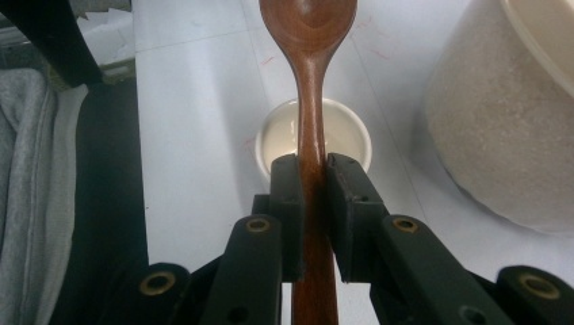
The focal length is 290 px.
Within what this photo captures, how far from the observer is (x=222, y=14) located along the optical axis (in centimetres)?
28.6

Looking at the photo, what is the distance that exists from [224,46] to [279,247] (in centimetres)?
25.1

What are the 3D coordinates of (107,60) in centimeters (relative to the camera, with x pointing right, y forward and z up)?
(-58.6, 95.9, 33.8)

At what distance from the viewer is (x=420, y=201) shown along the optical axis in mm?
219

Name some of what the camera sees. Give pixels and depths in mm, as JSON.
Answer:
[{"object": "cream rice bin", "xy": [501, 115], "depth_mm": 144}, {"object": "brown wooden spoon", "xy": [312, 81], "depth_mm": 115}, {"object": "small white ribbed cup", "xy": [283, 138], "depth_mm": 178}]

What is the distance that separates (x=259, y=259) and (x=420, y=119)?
22.4cm

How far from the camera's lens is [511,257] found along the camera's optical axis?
20.4 cm

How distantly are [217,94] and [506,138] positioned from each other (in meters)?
0.208

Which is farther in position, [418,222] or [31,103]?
[31,103]

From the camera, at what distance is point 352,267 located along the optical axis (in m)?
0.078

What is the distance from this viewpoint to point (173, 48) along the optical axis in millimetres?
272

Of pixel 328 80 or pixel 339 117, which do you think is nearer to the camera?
pixel 339 117

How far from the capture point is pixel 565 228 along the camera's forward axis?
16.8 centimetres

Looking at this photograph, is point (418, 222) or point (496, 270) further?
point (496, 270)

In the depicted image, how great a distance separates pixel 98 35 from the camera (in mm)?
938

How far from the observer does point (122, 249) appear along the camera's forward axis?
269 mm

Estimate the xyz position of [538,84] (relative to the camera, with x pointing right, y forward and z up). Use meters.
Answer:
(0.103, 0.120, 0.032)

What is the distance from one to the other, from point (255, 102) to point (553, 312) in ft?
0.748
